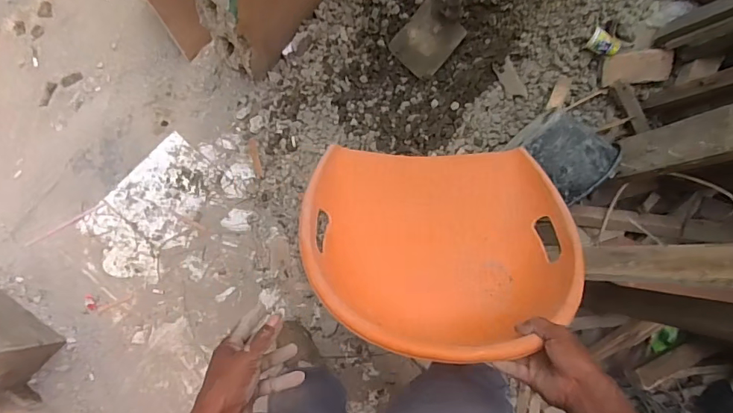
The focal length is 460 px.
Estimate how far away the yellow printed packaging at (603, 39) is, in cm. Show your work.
Opposite edges: (590, 36), (618, 52)
Real span ≈ 8.9 cm
Span in pixels = √((618 - 590)² + (52 - 36)²) = 32 px
Depth = focal length × real span / span in pixels = 460 × 8.9 / 32 = 127.9 cm
